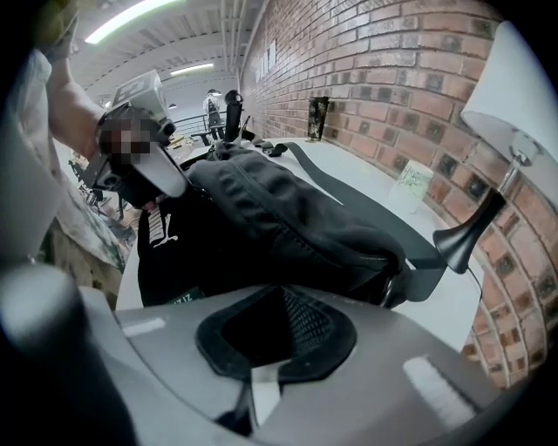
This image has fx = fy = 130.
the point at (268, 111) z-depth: 1.341 m
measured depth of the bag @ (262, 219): 0.099 m
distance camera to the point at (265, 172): 0.146 m
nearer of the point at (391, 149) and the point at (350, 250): The point at (350, 250)
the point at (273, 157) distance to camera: 0.358 m
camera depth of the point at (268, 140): 0.522 m
